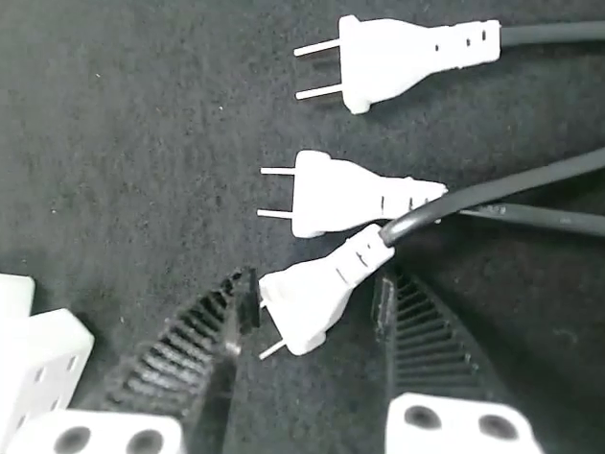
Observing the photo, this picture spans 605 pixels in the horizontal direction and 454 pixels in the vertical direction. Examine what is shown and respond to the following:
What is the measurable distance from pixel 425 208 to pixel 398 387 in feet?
0.14

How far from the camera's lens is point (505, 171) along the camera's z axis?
0.11 meters

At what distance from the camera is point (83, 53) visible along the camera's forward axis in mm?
178

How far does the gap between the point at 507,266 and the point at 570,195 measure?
0.072 feet

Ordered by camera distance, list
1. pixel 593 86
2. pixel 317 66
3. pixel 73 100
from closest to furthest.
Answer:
pixel 593 86 < pixel 317 66 < pixel 73 100

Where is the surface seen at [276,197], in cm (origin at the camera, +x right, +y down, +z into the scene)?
(-0.8, -0.9, 13.8)

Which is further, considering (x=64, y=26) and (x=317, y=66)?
(x=64, y=26)

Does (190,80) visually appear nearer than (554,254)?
No

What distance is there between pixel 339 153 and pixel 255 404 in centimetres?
8.3

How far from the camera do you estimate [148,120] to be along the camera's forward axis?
162 mm

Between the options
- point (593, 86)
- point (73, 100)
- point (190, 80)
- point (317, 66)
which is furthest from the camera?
point (73, 100)

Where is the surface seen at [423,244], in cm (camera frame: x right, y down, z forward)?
(3.3, 0.5, 11.9)

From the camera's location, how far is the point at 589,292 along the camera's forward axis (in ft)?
0.34

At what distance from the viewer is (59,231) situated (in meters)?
0.18

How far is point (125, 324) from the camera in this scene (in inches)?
6.45

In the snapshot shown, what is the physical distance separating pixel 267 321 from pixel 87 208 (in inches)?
3.60

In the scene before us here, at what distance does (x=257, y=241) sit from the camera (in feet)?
0.46

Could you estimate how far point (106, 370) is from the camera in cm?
16.7

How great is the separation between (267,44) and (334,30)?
0.02 meters

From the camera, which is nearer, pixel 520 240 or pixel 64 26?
pixel 520 240

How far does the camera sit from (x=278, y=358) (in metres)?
0.14

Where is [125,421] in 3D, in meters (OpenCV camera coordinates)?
(-0.030, 0.033, 0.075)

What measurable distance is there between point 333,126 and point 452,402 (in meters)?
0.08
